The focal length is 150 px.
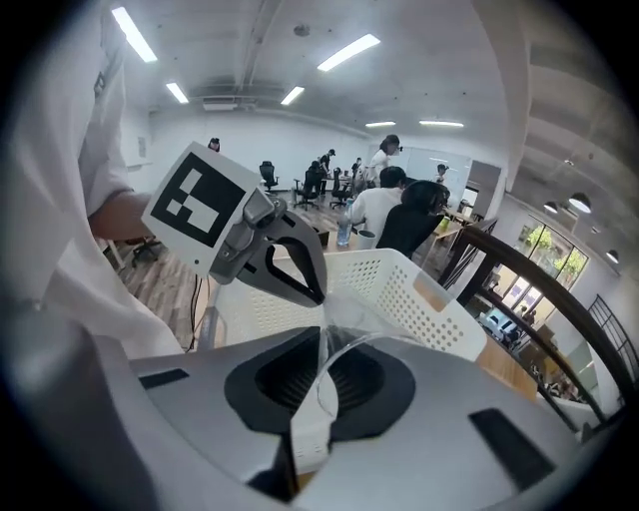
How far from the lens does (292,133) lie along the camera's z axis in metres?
3.83

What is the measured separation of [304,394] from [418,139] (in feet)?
19.31

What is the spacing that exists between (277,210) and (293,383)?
13.9 cm

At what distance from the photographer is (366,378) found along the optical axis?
64mm

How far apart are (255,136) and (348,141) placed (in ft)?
10.08

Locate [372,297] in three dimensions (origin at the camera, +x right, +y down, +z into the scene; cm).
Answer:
(13.0, 11.5, 37.9)

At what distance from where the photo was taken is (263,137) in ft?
11.88

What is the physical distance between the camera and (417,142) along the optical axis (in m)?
3.63

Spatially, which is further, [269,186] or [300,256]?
[269,186]

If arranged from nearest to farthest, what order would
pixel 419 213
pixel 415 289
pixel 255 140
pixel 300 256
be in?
pixel 300 256 < pixel 415 289 < pixel 419 213 < pixel 255 140

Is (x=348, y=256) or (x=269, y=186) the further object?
(x=269, y=186)

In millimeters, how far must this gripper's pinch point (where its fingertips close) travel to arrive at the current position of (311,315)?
241

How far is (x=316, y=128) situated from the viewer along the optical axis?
12.951 ft

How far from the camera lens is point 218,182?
0.295 ft

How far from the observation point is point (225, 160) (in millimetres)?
89

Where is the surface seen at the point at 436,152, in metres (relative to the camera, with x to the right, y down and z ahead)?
(3.324, -3.009, 3.311)

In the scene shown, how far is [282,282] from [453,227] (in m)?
2.12

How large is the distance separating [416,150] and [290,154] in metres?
4.00

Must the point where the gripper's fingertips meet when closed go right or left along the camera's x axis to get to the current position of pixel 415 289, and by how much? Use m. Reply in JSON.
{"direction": "right", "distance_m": 0.188}

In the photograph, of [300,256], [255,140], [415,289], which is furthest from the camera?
[255,140]

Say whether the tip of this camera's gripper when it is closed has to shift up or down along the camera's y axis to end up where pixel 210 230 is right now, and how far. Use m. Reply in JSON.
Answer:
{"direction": "up", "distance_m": 0.071}

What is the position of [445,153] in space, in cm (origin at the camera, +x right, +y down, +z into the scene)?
(347.8, -288.8, 311.1)

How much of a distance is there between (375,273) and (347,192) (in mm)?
4144

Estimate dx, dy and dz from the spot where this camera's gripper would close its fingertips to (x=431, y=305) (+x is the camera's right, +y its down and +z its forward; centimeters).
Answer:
(20.0, 3.9, 12.2)

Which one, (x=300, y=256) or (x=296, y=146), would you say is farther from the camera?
(x=296, y=146)

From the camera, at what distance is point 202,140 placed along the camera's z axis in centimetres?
295.4

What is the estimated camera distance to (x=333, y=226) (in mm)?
3041
